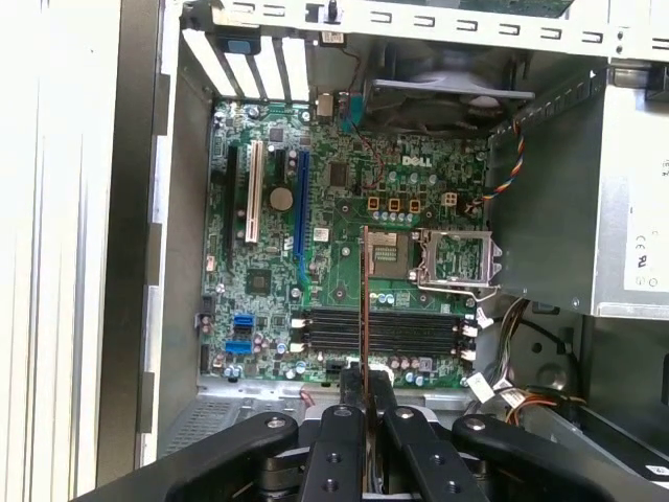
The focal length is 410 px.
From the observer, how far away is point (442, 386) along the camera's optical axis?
1.229 feet

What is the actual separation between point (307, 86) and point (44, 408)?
1.202ft

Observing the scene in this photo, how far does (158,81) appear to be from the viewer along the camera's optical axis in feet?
0.679

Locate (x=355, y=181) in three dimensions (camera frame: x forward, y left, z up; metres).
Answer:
(0.365, -0.018, 0.065)

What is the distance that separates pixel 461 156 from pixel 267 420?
31.9 centimetres

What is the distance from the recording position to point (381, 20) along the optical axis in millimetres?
207

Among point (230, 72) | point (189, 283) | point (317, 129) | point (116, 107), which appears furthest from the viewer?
point (317, 129)

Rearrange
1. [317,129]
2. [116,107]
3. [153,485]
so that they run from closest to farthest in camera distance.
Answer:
[153,485] → [116,107] → [317,129]

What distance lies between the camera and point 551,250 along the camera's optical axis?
0.274m

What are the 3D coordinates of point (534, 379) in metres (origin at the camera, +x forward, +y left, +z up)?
(0.388, -0.189, -0.117)

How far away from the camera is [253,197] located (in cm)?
35.1

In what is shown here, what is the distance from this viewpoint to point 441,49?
0.722 feet

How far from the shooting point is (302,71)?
297mm

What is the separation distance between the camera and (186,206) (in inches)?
12.45

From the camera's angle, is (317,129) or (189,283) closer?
(189,283)

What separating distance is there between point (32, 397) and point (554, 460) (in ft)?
1.429

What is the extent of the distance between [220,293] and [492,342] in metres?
0.253

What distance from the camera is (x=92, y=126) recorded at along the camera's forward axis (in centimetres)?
36.9

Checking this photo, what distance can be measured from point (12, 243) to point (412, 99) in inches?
14.57

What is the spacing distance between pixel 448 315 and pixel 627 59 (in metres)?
0.227

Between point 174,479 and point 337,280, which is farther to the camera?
point 337,280

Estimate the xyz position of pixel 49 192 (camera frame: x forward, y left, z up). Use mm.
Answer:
(369, 258, 56)

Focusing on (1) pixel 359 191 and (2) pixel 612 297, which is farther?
(1) pixel 359 191
